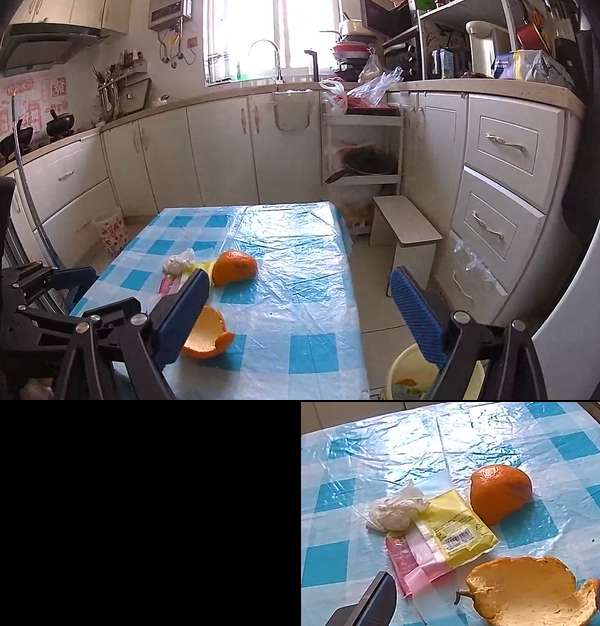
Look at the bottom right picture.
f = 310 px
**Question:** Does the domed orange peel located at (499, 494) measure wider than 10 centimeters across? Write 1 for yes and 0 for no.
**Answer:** 0

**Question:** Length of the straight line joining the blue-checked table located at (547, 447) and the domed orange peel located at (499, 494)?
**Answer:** about 13.7 centimeters

